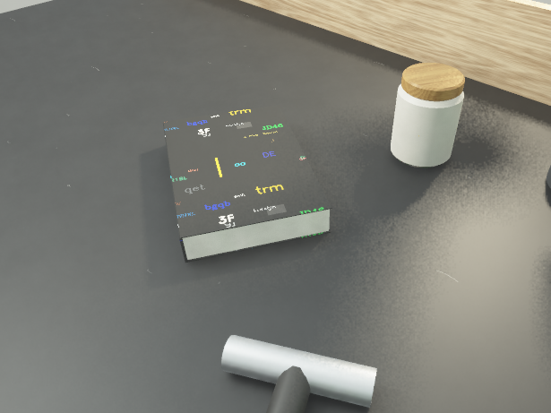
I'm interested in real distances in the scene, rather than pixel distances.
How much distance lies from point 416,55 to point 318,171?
0.356 m

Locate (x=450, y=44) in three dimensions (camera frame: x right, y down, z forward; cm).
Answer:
(26.6, -24.7, 73.6)

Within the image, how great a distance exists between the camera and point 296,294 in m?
0.424

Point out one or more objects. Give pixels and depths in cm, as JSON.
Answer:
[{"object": "hammer", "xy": [290, 397], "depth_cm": 32.5}, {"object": "jar", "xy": [426, 114], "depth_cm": 50.7}]

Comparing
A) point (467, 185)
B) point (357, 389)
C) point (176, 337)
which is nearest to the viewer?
point (357, 389)

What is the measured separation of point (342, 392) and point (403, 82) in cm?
33.1

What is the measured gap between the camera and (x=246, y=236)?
0.461 meters

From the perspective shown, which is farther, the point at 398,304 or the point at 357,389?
the point at 398,304

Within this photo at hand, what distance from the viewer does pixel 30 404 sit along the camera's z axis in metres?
0.360

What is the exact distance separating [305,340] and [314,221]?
0.408 feet

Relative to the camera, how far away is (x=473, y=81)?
2.349ft

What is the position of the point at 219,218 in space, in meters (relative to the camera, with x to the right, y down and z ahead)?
(-0.051, 0.011, 0.457)

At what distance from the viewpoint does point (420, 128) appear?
519 millimetres

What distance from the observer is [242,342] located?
35.9 centimetres

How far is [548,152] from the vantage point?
0.569m

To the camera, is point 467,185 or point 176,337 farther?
point 467,185

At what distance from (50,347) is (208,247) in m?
0.150

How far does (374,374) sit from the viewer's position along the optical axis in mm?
333
